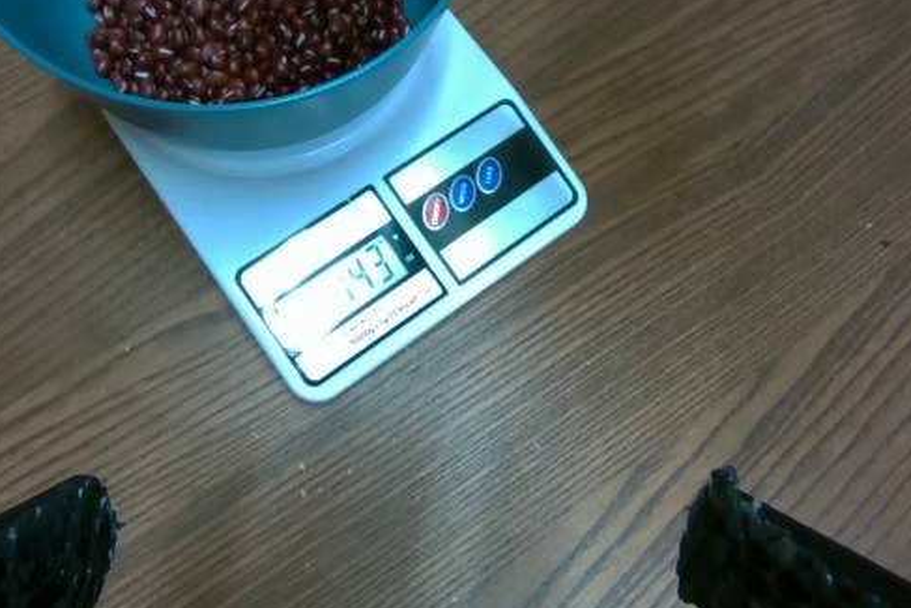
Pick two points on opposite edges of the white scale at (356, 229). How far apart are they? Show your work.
Physical size ≈ 14.9 cm
Edges: (208, 265), (496, 69)
Size in the image = sqrt((496 - 208)^2 + (265 - 69)^2) = 348 px
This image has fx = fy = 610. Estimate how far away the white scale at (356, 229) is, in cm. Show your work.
Depth = focal length * physical size / size in the image = 610 * 14.9 / 348 = 26.1 cm
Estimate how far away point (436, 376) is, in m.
0.257
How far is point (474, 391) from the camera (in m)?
0.257
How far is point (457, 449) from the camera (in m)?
0.251
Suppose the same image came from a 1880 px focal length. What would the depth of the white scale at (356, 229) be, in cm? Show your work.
Depth = focal length * physical size / size in the image = 1880 * 14.9 / 348 = 80.5 cm
